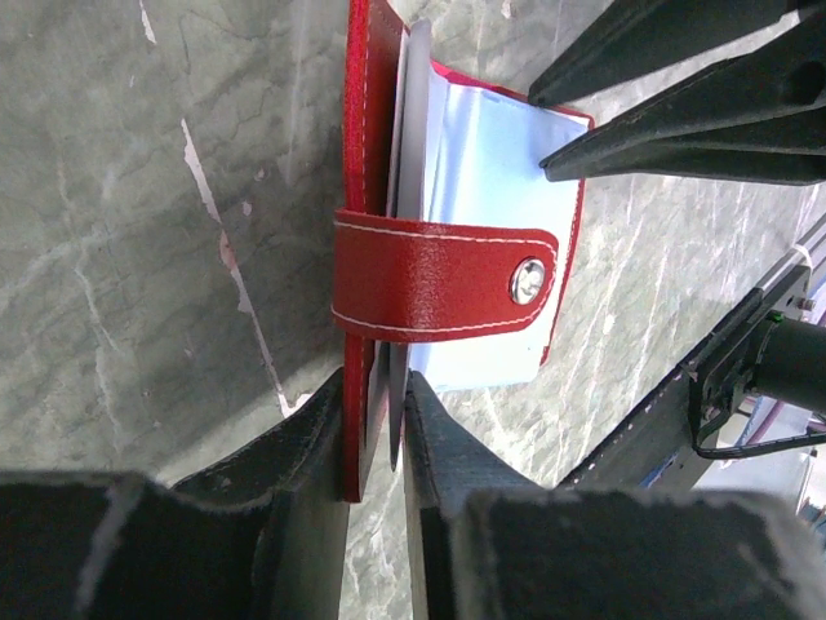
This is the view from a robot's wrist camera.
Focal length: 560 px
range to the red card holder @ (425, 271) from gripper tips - 5.9 cm
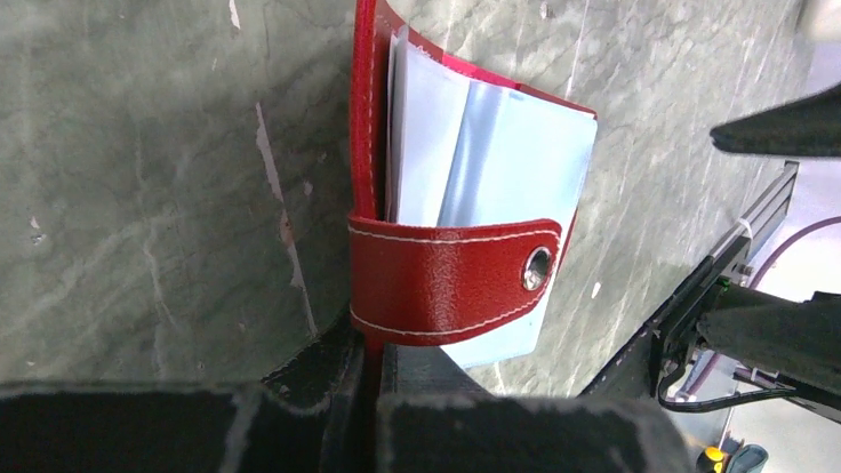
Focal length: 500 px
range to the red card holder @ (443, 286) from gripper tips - 6.4 cm
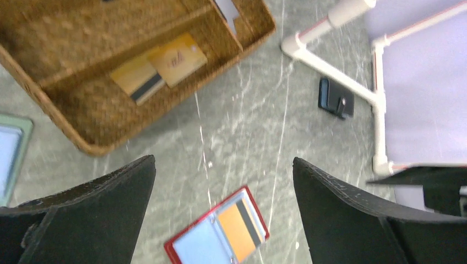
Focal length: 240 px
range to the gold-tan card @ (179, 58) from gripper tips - 26.5 cm
